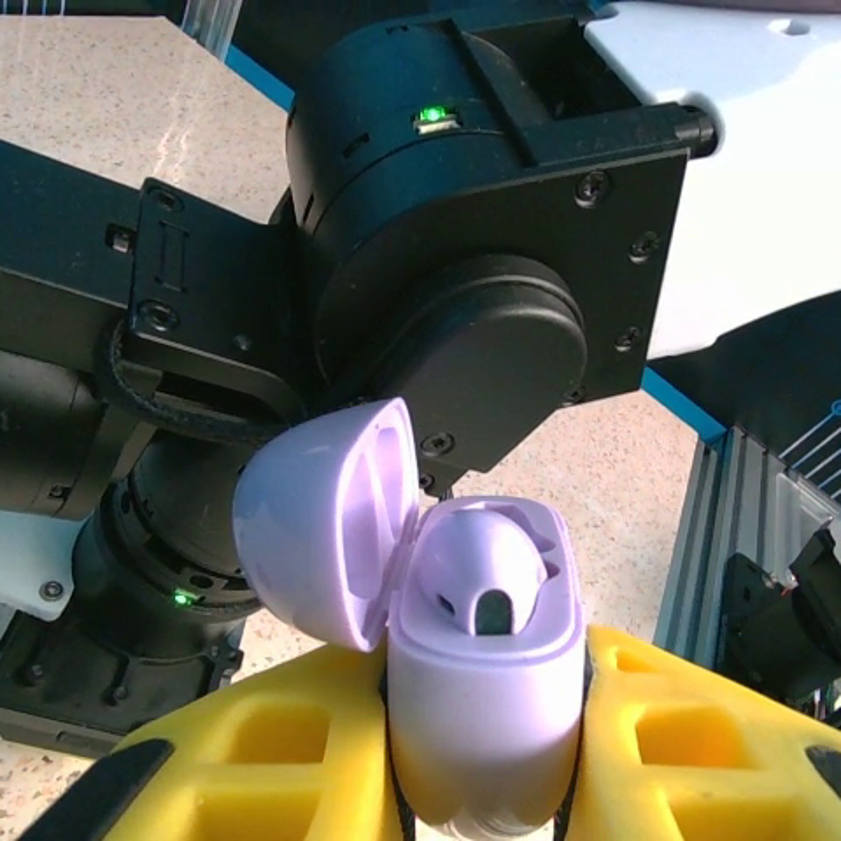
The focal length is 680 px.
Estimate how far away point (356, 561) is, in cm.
6.6
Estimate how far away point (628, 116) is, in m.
0.111
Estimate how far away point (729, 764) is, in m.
0.065
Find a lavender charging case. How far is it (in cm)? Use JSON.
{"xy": [486, 657], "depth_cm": 6.1}
